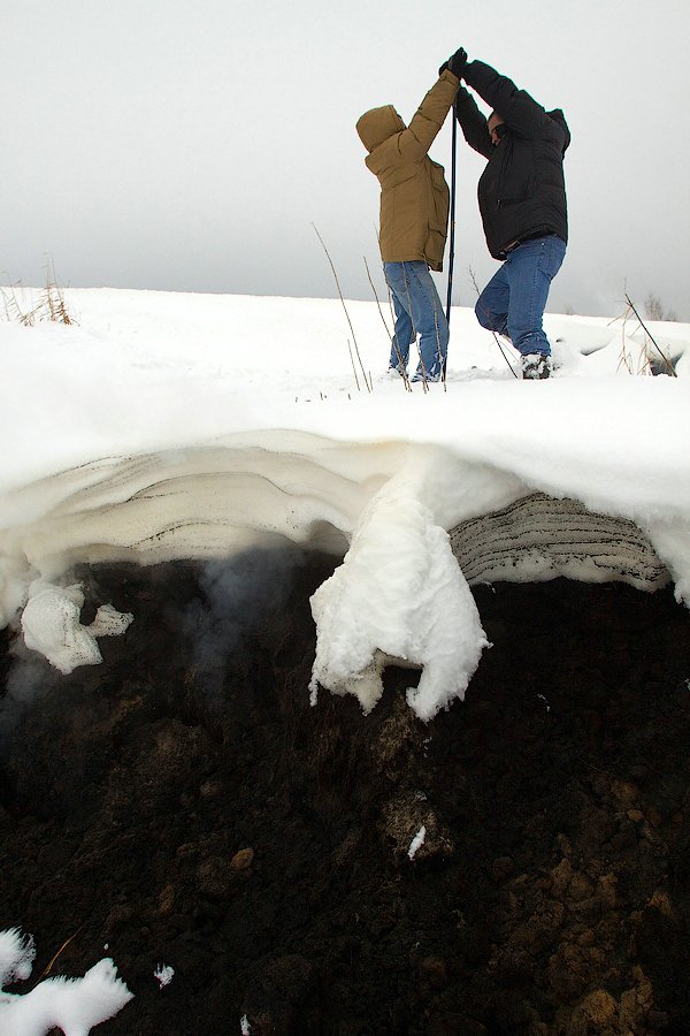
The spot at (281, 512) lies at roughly 3.04 m from the camera.
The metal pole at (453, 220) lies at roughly 4.41 m from the camera.
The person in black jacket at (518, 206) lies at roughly 3.75 m from the camera.
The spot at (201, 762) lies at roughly 2.72 m from the camera.
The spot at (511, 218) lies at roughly 3.78 m from the camera.
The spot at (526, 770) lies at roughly 2.31 m from the camera.
